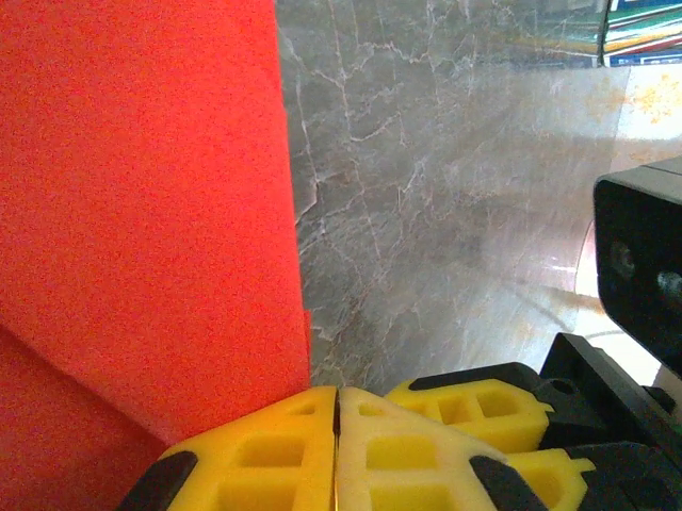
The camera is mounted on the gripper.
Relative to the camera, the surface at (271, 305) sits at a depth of 3 in.
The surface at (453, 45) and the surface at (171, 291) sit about 5 in from each other.
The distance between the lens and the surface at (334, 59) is 3 in.
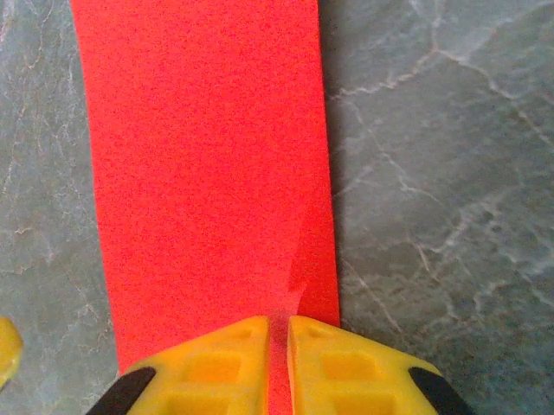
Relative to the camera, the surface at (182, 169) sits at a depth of 4 in.
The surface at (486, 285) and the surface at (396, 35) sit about 2 in from each other.
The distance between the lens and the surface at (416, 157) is 3 in.
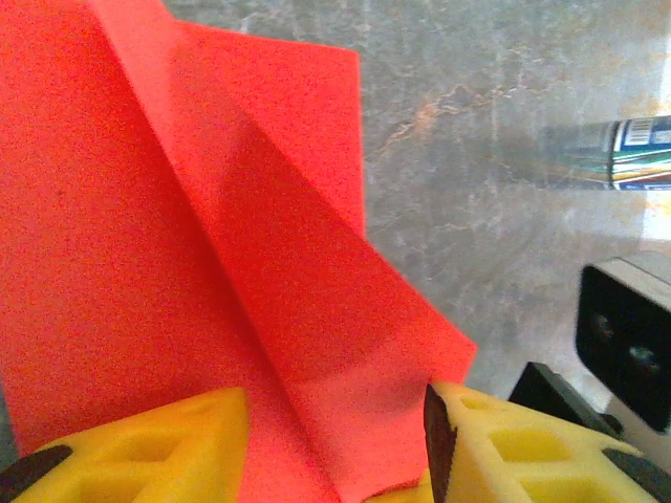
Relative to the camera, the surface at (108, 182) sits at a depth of 3 in.
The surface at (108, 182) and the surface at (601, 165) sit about 16 in from each other.
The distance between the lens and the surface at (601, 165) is 14 in.
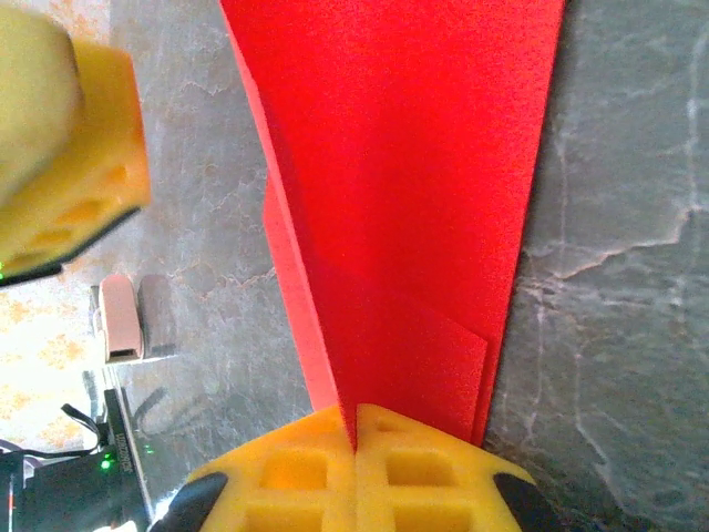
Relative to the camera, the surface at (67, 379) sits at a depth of 24 in.
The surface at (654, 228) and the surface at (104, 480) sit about 17 in from each other.
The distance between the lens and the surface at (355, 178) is 4 in.
